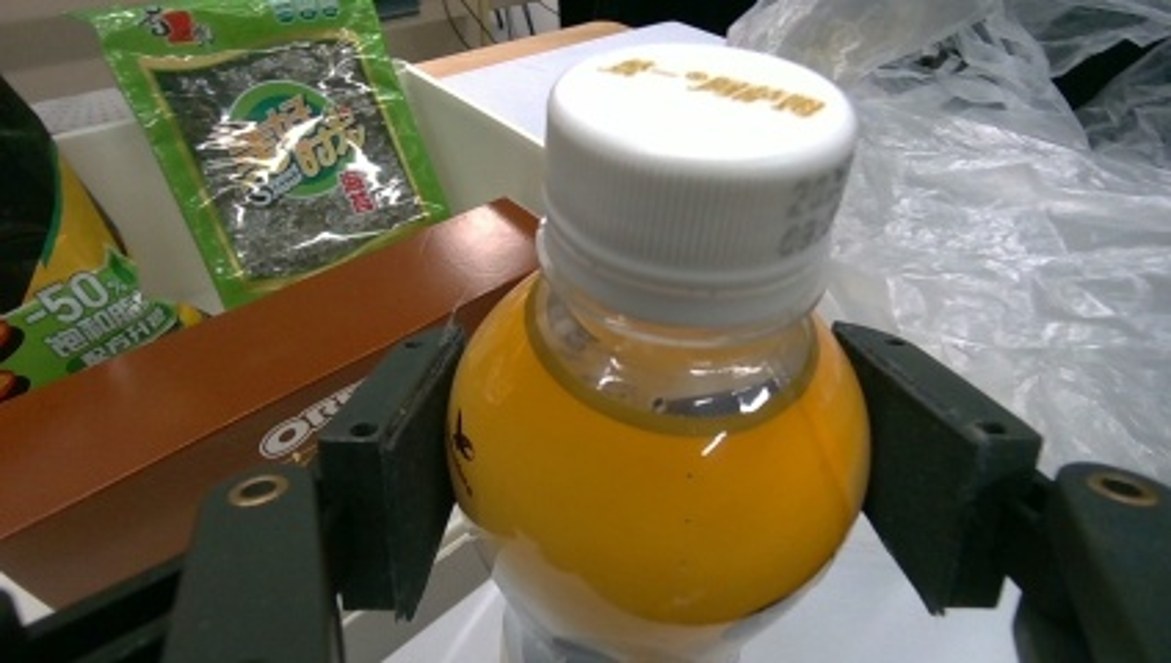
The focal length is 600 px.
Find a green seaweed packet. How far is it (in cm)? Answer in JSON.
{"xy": [258, 81], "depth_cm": 24.5}
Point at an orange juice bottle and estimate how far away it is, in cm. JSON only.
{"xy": [661, 454], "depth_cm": 6.6}
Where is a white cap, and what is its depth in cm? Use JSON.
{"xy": [738, 178], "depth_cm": 4.9}
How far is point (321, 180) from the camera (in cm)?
25.9
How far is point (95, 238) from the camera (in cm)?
20.0
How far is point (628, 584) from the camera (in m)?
0.083
